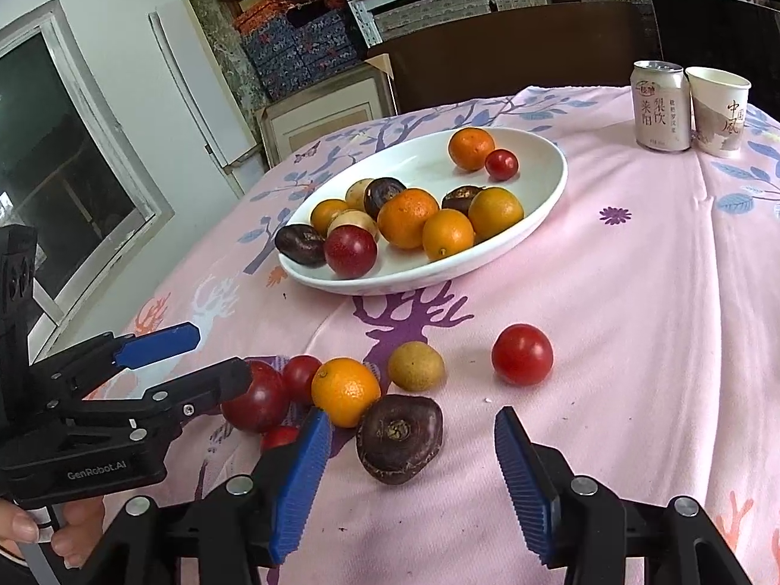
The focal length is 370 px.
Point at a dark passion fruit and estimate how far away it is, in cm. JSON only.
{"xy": [400, 438], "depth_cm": 16.1}
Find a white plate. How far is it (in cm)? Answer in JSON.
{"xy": [532, 178], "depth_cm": 28.7}
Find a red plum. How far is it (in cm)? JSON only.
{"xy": [257, 399], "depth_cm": 17.3}
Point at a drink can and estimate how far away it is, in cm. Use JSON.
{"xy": [658, 104], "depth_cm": 24.4}
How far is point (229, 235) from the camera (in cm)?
46.6
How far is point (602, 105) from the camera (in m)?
0.382
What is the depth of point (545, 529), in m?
0.068
